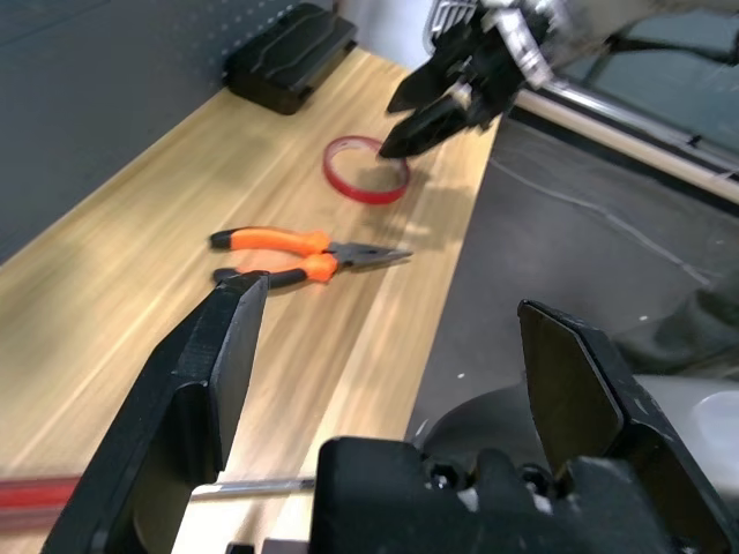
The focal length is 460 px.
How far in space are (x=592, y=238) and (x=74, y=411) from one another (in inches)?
63.31

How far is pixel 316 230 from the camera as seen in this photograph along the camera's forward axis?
0.386 meters

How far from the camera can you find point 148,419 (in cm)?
7.2

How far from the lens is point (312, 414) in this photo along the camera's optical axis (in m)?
0.287

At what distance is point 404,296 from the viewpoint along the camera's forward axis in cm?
36.4

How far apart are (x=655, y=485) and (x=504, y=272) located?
1.324 m

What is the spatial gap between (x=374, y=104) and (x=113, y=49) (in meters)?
0.292

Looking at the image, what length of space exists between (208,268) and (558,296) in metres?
1.222

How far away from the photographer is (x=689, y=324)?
899 mm

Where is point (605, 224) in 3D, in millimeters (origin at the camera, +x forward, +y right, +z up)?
(1598, 862, 199)

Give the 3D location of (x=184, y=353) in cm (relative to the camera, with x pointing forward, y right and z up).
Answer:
(8.5, -3.3, -1.4)

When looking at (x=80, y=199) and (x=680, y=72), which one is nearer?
(x=80, y=199)

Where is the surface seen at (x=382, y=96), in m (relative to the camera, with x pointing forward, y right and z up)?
(0.551, 0.024, 0.224)

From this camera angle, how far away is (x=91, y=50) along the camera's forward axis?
11.76 inches

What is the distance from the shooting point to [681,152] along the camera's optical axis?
178.0 cm

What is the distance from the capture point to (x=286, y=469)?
0.868ft

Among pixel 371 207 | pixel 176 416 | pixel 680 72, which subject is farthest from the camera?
pixel 680 72

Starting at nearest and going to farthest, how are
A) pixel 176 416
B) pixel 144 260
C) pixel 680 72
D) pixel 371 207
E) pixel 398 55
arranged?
pixel 176 416 → pixel 144 260 → pixel 371 207 → pixel 398 55 → pixel 680 72

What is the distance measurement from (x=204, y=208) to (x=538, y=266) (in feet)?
4.017

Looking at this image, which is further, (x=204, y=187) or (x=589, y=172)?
(x=589, y=172)

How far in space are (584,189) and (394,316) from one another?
5.316ft

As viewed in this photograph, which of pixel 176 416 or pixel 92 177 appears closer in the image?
pixel 176 416

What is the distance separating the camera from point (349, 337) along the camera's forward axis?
328 mm
